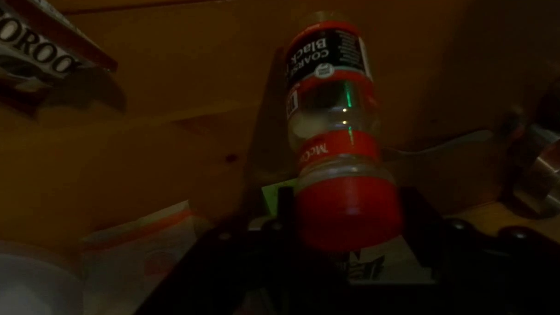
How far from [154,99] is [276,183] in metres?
0.138

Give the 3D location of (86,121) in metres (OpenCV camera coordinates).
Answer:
(-0.136, -0.026, 0.241)

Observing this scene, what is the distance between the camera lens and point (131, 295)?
0.245 meters

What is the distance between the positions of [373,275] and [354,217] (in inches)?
6.94

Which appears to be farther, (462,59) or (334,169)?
(462,59)

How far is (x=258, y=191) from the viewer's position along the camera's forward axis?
0.334 m

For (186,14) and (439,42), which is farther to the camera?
(439,42)

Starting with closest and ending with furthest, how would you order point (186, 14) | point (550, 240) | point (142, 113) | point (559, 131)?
point (550, 240), point (186, 14), point (142, 113), point (559, 131)

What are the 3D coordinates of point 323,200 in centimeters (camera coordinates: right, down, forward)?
(1.9, 1.9, 14.7)

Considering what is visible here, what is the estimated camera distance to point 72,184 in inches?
10.69

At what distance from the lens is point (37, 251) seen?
29.8cm

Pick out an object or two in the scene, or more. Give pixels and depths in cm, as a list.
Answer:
- red cap (350, 212): 14.2 cm
- label (323, 59): 18.9 cm

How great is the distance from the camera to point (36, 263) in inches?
11.29

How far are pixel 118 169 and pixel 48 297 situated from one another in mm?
115

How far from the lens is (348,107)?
0.569ft

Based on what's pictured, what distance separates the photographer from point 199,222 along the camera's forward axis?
1.006 feet

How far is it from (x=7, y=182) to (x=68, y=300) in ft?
0.350

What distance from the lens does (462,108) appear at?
13.25 inches
